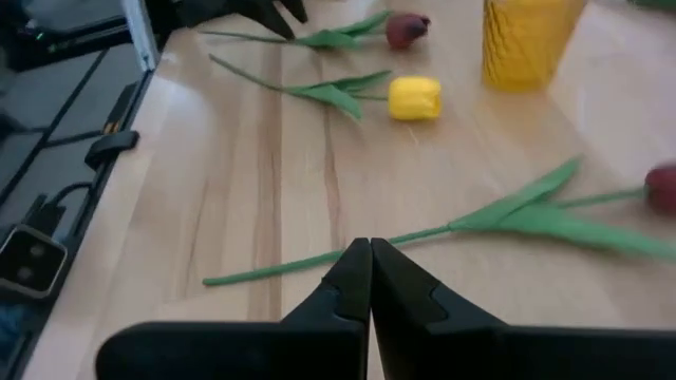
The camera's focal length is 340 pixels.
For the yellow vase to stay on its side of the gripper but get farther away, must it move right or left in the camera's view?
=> right
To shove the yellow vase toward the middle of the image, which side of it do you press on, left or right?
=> right
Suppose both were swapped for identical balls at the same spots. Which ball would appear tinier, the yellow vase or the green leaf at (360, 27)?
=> the green leaf
